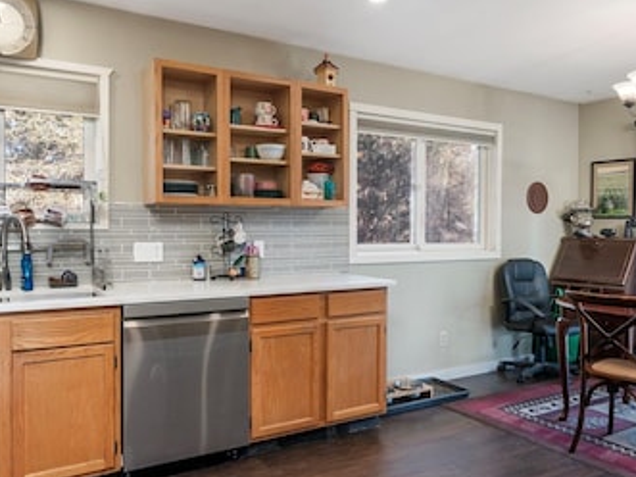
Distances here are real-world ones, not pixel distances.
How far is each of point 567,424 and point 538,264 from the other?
1.89 m

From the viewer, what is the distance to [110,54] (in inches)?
130

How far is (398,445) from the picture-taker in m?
3.27

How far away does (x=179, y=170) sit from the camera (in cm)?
339

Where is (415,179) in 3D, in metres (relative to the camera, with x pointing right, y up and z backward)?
(0.85, 0.49, -4.67)

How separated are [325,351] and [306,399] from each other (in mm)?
311

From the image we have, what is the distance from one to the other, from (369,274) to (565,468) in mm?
1961

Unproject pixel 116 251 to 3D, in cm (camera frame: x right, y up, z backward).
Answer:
(-121, -8, -331)

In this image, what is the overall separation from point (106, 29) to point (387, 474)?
9.86 feet

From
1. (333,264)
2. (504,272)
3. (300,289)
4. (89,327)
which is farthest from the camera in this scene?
(504,272)

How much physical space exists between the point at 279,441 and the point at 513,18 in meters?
2.99

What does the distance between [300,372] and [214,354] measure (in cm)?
59

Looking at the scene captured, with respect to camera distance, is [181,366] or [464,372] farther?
[464,372]

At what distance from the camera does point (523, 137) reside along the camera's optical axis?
17.1 feet

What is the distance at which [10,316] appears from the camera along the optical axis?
8.25ft

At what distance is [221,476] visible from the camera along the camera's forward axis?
288 centimetres

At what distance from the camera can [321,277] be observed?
12.2 ft

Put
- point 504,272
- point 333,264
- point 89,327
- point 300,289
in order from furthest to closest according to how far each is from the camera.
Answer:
1. point 504,272
2. point 333,264
3. point 300,289
4. point 89,327

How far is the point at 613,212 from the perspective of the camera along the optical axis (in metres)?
5.24

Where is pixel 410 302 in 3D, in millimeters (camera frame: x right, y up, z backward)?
(773, -544, -4508)

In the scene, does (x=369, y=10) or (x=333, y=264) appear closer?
(x=369, y=10)

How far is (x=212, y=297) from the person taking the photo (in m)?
2.95

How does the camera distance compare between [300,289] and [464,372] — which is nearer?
[300,289]
